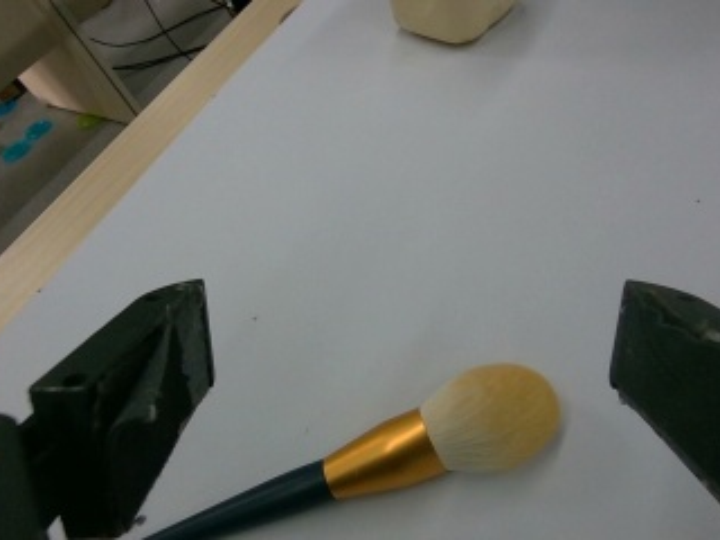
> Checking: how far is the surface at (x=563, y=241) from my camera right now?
25.4 cm
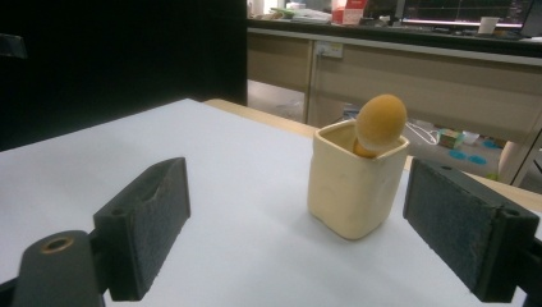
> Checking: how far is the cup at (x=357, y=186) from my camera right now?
27.3 cm
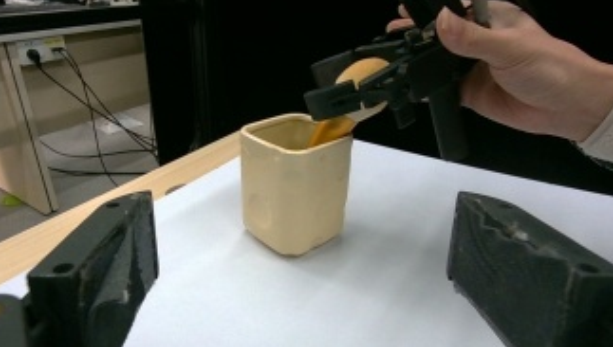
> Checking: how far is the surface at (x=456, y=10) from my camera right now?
30.1 cm
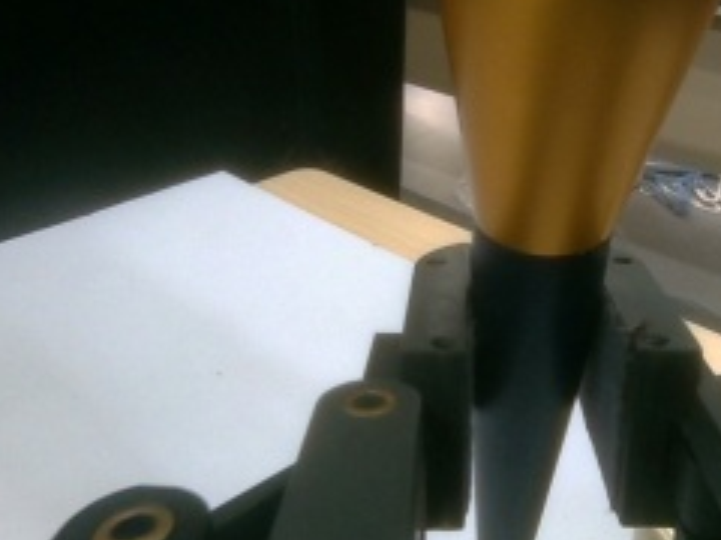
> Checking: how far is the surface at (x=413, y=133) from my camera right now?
251.0 cm
